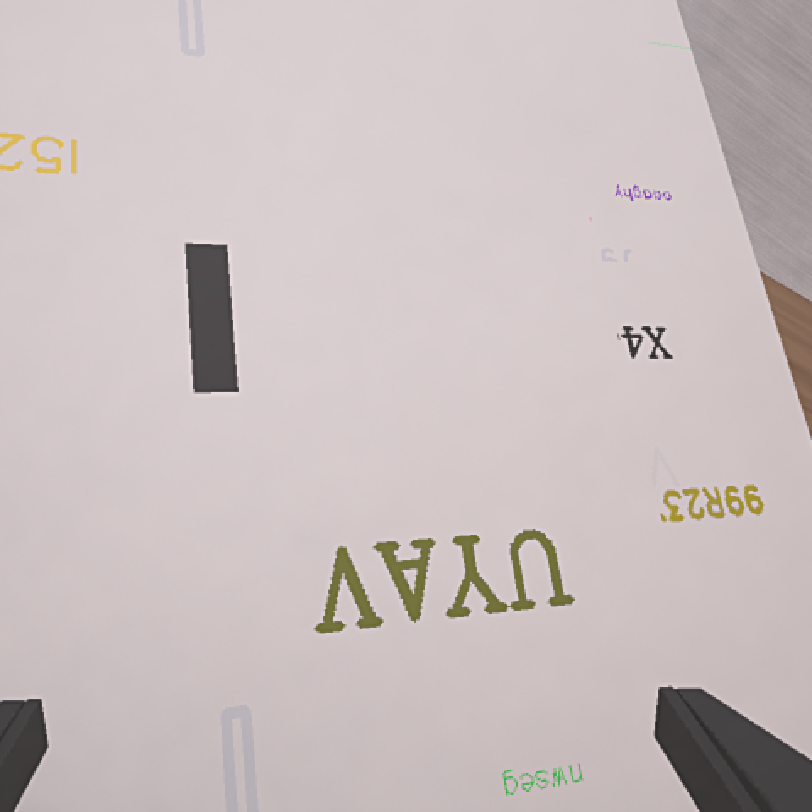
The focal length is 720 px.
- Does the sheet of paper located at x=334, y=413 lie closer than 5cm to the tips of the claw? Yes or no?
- no
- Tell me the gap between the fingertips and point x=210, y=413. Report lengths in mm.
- 64mm
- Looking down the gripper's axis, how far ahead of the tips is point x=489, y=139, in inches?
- 4in
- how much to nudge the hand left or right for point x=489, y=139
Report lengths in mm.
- right by 37mm
